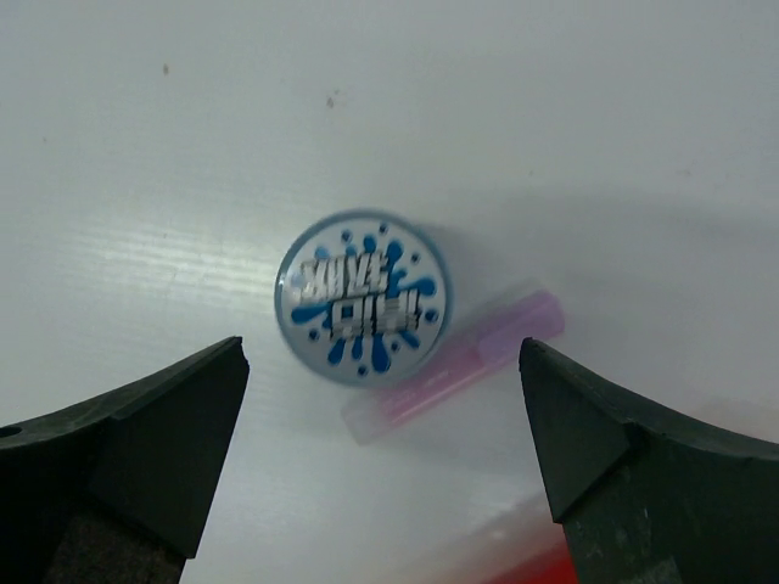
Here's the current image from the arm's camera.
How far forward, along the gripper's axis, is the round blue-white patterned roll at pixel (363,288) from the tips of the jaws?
2.7cm.
